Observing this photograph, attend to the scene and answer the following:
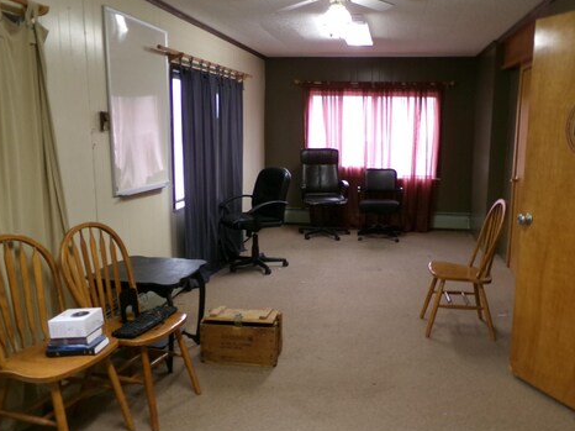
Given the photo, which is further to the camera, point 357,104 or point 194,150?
point 357,104

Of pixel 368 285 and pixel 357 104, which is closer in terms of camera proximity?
pixel 368 285

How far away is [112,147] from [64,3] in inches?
33.8

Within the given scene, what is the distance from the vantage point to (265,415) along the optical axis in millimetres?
2484

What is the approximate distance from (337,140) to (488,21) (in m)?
2.87

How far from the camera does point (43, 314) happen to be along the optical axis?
2356mm

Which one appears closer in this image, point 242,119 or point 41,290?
point 41,290

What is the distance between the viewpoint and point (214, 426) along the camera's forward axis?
2397 mm

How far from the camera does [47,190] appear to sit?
2.61 metres

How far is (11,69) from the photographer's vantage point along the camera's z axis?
2.39m

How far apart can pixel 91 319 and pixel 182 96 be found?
8.53 ft

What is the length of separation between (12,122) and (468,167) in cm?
579

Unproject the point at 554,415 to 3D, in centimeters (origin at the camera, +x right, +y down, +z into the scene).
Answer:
(127, 95, 241)

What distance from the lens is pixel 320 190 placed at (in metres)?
6.67

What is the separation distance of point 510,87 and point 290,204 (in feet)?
10.8

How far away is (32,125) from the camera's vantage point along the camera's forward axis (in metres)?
2.51

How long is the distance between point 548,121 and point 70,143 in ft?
8.28

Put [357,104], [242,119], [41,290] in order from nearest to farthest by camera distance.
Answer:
[41,290]
[242,119]
[357,104]

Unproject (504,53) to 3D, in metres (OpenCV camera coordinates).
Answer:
(2.21, -1.65, 5.30)

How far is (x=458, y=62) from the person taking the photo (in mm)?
6768

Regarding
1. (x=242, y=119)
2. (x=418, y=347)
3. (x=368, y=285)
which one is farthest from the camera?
(x=242, y=119)

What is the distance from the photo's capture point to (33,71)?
253 centimetres

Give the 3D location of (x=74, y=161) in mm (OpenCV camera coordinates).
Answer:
(-1198, -305, 3067)
